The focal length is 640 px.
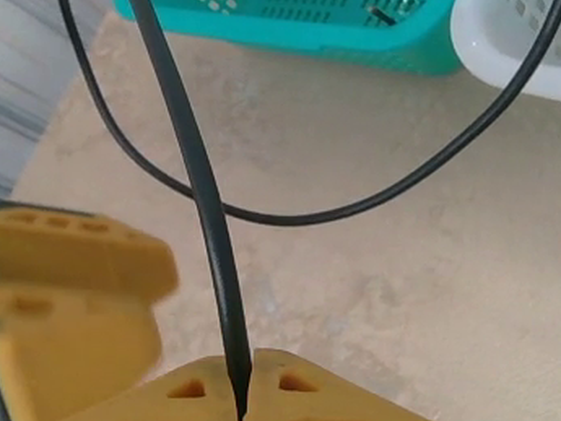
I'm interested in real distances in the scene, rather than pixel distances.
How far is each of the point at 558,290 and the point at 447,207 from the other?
7.4 cm

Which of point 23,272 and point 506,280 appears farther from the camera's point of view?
point 506,280

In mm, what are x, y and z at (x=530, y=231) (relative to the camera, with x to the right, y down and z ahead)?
(133, 11, 352)

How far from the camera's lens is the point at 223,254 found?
0.082m

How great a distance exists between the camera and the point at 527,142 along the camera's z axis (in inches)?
14.41

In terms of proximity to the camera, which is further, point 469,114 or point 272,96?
point 272,96

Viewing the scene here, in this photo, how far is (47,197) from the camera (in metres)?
0.586

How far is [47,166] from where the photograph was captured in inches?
23.73

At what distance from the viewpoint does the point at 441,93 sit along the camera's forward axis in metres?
0.404

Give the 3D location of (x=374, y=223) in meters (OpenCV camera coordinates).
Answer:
(0.058, 0.007, 0.401)

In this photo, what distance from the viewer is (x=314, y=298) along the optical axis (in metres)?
0.408

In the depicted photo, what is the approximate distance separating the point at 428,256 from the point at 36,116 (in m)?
0.487

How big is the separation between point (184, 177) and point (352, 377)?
8.15 inches

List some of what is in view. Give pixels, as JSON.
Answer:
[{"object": "black cable", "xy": [197, 160]}]

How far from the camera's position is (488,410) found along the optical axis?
337 mm

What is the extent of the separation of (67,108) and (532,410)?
0.485 metres

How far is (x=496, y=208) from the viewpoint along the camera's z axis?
36.5cm
